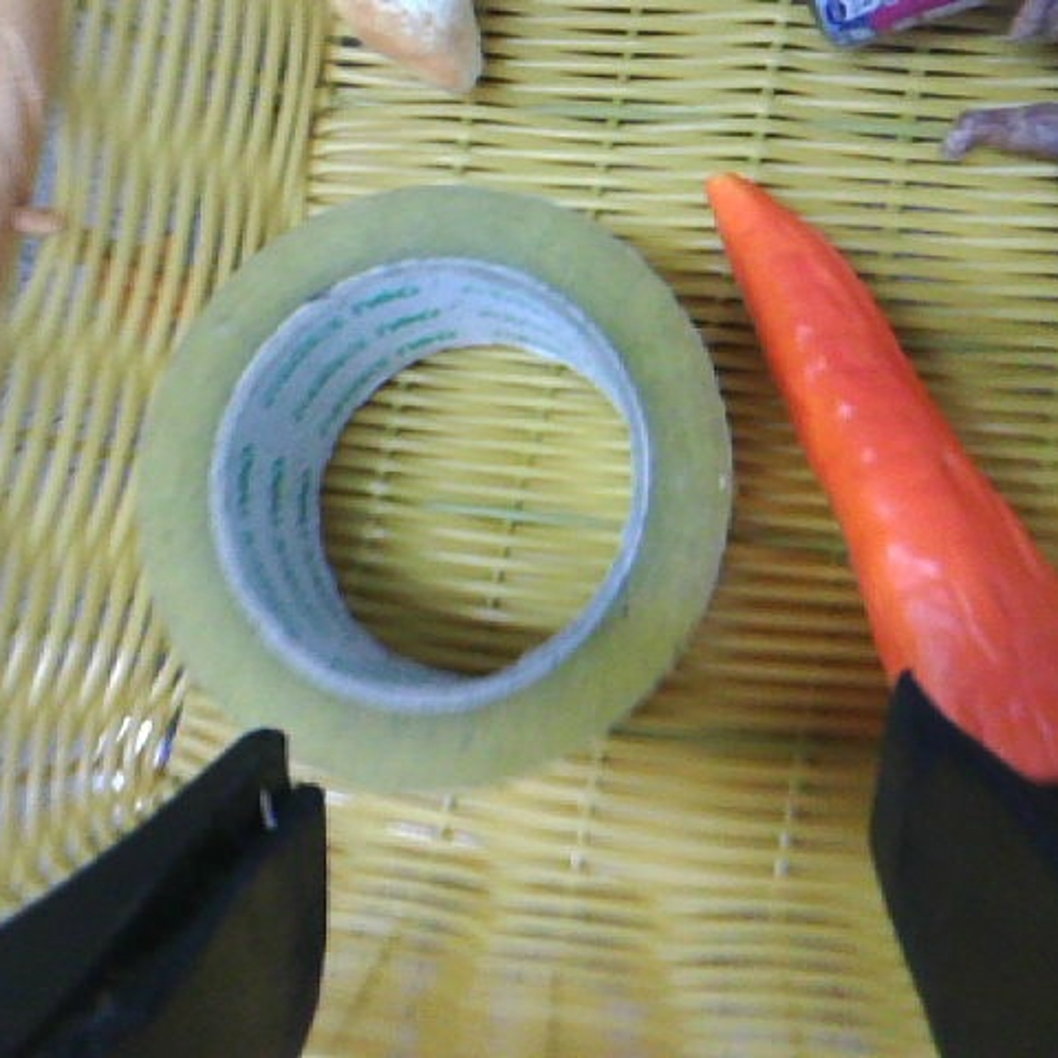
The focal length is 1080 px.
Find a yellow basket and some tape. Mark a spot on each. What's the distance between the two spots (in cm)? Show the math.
Yellow basket: at (657, 893), depth ≈ 22.8 cm
Tape: at (397, 276), depth ≈ 20.4 cm
Offset across the image ≈ 13.4 cm
Depth offset = 22.8 − 20.4 = 2.4 cm
Total distance = √(offset across the image² + depth offset²) = √(13.4² + 2.4²) = 13.6 cm
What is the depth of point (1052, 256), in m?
0.24
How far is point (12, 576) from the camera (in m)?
0.21
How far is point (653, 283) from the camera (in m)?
0.20
